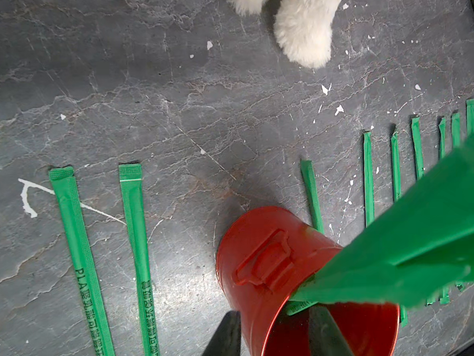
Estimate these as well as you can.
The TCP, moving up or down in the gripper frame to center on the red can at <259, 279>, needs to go 1.1 inches down.
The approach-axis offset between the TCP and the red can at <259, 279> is 1.9 inches.
